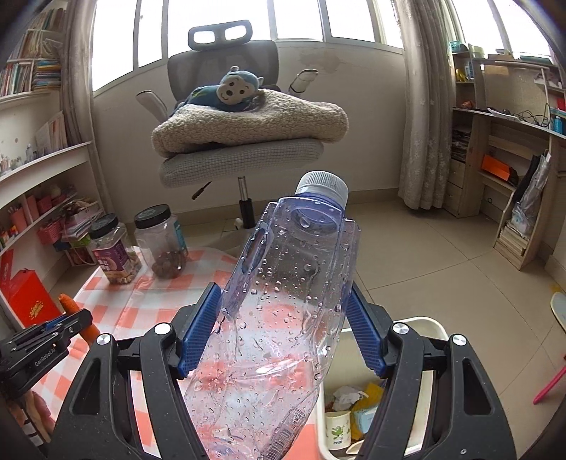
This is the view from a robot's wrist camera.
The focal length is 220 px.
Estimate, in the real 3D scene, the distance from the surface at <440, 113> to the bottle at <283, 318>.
The distance is about 138.0 cm.
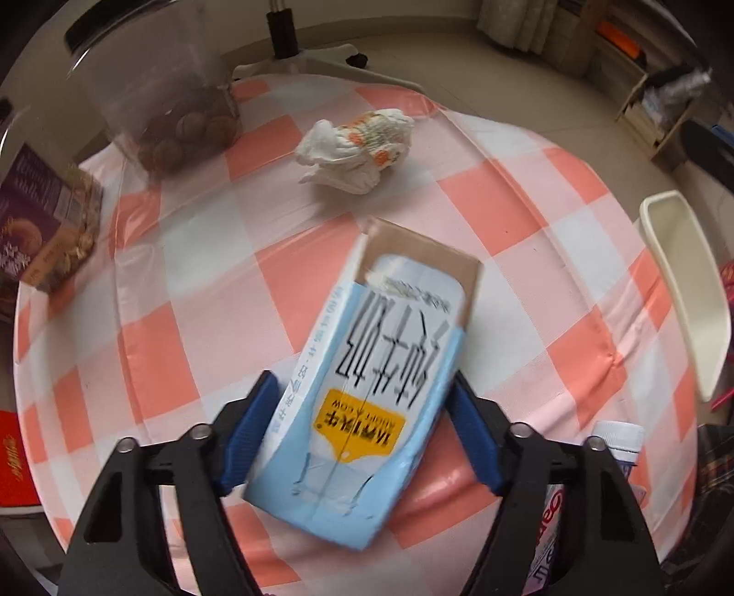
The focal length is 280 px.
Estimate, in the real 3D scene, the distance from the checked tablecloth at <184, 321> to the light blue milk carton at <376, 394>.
The distance is about 10.8 cm.
